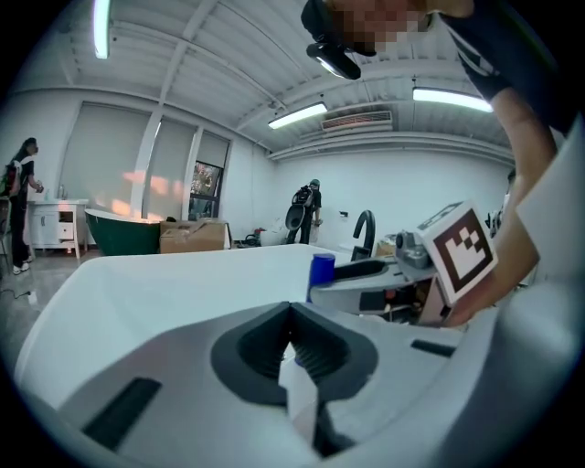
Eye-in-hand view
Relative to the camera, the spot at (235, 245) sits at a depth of three hundred ten centimetres.
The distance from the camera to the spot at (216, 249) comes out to one hundred fifty centimetres.
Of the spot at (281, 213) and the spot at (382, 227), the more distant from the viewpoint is the spot at (281, 213).
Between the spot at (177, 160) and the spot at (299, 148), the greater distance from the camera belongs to the spot at (299, 148).
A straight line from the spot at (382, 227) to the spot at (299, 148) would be two hundred forty-four centimetres long.
